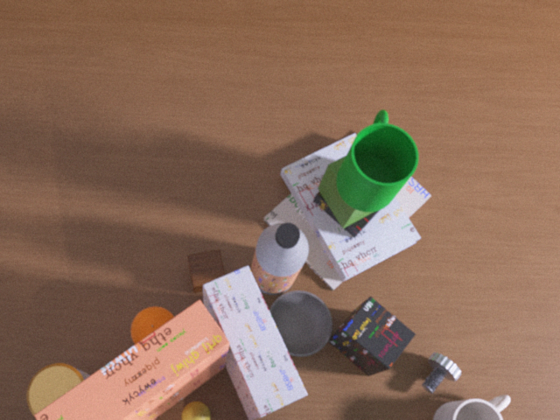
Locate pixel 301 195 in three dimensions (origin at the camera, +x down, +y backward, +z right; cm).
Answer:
(-2.2, -101.7, 3.3)

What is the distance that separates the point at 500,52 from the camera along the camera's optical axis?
1178 mm

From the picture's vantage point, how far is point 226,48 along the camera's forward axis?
1126mm

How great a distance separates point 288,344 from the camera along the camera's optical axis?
971 mm

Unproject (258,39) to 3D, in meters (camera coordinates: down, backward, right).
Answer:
(-0.292, -1.138, -0.037)

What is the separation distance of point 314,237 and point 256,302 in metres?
0.28

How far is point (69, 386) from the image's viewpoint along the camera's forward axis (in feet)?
2.71

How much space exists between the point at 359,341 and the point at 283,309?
0.505 ft

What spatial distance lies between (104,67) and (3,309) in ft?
1.38

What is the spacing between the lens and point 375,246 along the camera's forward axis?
1004mm

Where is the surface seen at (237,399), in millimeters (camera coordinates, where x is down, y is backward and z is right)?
(270, -947, -61)

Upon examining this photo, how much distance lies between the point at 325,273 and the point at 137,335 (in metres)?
0.29

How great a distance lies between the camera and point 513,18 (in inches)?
47.36

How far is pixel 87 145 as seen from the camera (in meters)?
1.05

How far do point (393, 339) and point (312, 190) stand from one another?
0.27m

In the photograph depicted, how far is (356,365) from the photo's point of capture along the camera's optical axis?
0.97 meters

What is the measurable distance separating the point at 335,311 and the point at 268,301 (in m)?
0.10

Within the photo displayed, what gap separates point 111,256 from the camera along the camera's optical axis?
0.99 m
